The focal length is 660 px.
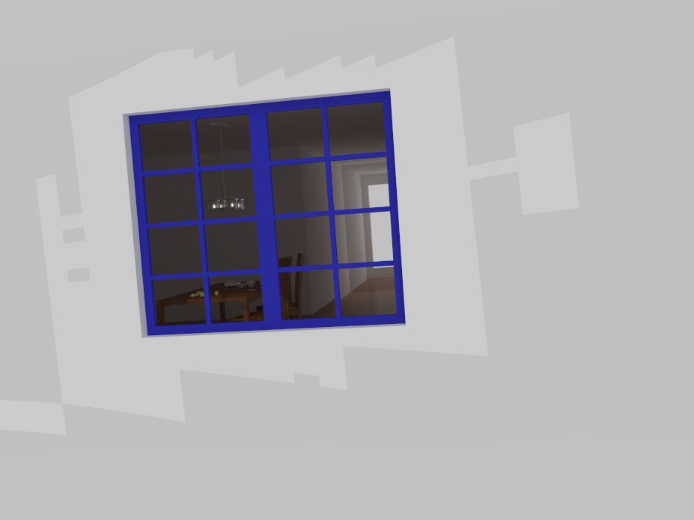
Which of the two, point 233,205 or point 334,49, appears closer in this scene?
point 334,49

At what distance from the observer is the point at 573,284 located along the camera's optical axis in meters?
3.87

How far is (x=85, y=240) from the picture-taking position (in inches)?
170

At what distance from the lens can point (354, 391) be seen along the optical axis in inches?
162

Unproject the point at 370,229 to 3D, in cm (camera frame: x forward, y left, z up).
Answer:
(1594, -56, 74)

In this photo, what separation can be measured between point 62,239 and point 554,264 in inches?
122

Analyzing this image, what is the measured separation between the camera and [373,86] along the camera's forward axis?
397 centimetres

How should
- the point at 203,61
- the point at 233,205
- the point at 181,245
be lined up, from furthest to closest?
the point at 181,245
the point at 233,205
the point at 203,61

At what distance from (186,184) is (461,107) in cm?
645

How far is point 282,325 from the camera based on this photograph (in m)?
4.23

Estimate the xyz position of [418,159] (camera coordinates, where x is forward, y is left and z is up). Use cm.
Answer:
(395, -43, 60)

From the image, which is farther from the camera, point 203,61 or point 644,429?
point 203,61

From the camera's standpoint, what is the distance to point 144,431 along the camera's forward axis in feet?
14.2

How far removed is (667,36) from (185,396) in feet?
11.8

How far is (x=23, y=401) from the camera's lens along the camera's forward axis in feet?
14.6

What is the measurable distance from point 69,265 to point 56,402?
0.91m

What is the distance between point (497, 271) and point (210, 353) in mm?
1858

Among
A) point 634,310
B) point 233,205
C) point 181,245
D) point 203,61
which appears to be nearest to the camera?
point 634,310

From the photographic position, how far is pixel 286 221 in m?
9.42

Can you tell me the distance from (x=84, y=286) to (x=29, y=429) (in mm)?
1048

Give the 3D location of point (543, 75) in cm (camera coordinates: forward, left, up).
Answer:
(382, -113, 107)

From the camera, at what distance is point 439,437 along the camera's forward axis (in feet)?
13.3

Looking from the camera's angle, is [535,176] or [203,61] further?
[203,61]
